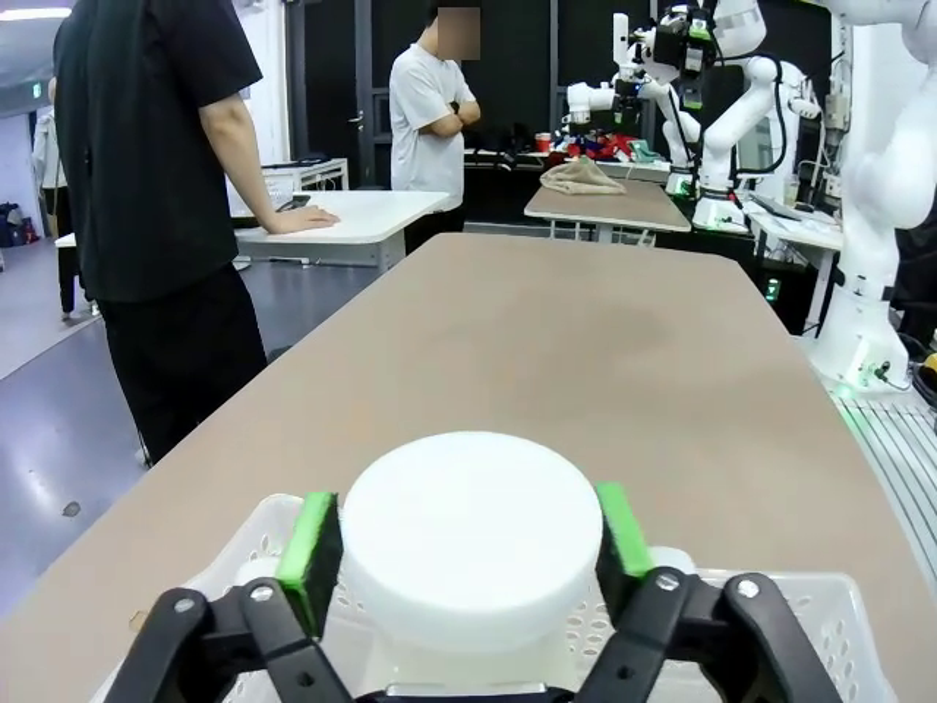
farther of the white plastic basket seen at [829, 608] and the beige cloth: the beige cloth
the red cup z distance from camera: 402.8 cm
